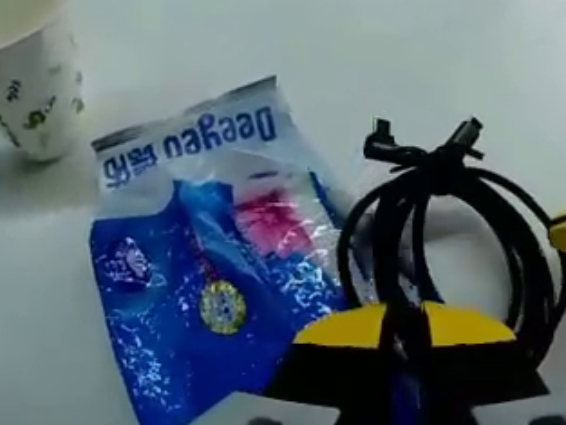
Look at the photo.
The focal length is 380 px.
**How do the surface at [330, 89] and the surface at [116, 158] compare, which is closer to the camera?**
The surface at [116, 158]

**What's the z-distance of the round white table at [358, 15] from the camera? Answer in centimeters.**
25.9 centimeters

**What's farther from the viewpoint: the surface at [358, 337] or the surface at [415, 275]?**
The surface at [415, 275]

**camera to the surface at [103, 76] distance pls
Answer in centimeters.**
21.3 centimeters

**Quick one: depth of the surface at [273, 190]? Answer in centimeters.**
16.8 centimeters

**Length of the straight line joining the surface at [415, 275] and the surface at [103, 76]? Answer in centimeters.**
21.0 centimeters

